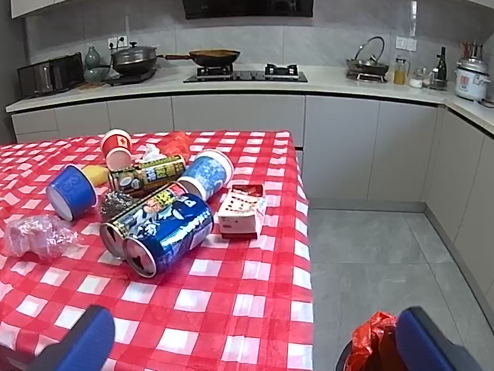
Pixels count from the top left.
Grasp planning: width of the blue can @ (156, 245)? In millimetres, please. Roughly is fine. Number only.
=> 54
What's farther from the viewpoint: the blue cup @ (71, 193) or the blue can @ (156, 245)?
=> blue cup
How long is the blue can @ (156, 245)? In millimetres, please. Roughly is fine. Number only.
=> 119
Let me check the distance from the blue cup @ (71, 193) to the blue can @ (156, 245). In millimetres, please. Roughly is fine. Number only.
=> 209
